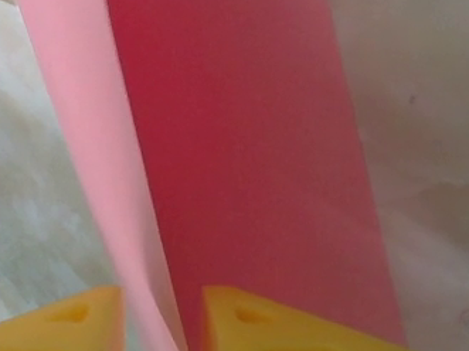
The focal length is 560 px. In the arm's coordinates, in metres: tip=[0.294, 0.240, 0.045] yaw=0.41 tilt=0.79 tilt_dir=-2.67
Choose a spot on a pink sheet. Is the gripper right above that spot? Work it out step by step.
Pink sheet: at (234, 55)
Where the gripper would land: (277, 220)
Gap right in the picture: about -0.013 m
Gap up in the picture: about 0.033 m
Picture right, in the arm's axes = (cos(yaw), sin(yaw)) = (cos(0.41), sin(0.41)) = (0.917, 0.399)
Picture up, in the arm's axes = (-sin(yaw), cos(yaw)) = (-0.399, 0.917)
Move = gap right * picture right + gap up * picture up = -0.013 * (0.917, 0.399) + 0.033 * (-0.399, 0.917) = (-0.025, 0.025) m
Goal = tip + move = (0.294, 0.240) + (-0.025, 0.025) = (0.269, 0.265) m
Length of the move = sqrt((-0.025)^2 + 0.025^2) = 0.035 m
Lined up (within 0.02 m)? 0.035 >= 0.02, so no
